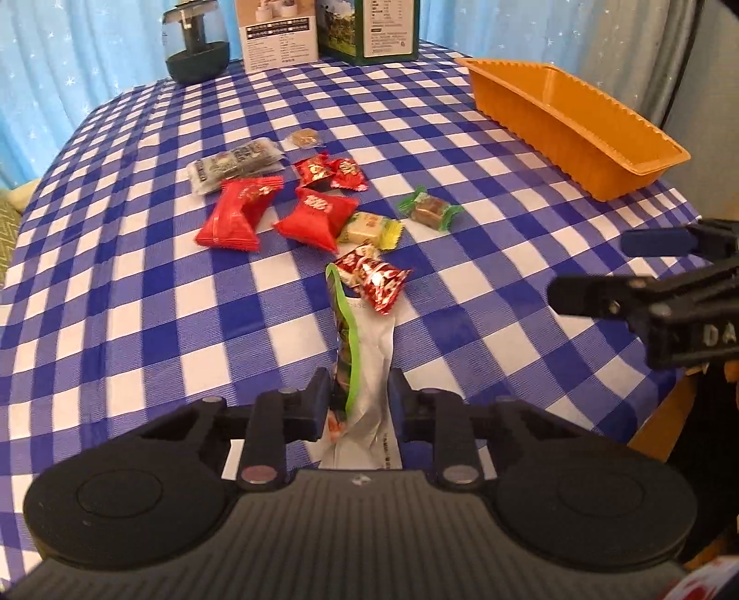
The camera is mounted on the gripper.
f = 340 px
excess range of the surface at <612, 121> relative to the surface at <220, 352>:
15.3 cm.
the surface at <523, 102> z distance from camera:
29.1 cm.
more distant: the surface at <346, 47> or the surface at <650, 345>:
The surface at <346, 47>.
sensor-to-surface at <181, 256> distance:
22.9 cm.
